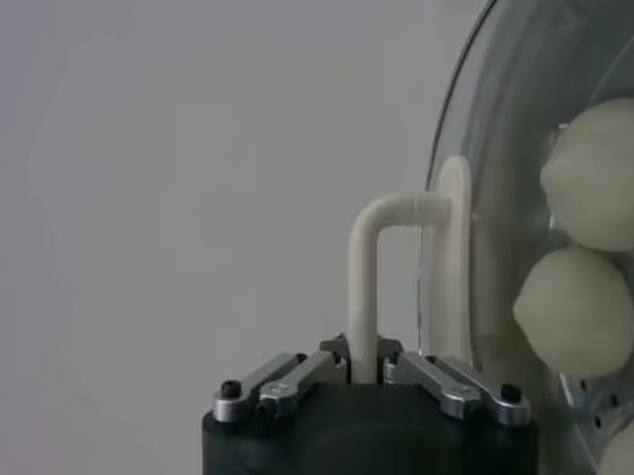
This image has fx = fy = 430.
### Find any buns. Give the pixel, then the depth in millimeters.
x=617, y=174, 180 millimeters

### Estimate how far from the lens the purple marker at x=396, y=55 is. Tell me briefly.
I don't see a purple marker.

